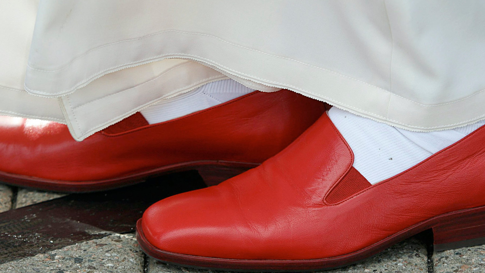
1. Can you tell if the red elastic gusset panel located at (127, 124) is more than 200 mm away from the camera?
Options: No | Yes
Yes
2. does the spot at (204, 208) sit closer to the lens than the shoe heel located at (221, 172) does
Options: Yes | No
Yes
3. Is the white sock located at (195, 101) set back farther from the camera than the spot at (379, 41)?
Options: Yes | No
Yes
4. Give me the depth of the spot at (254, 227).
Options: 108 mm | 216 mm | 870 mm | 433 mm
433 mm
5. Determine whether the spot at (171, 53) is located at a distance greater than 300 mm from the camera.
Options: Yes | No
Yes
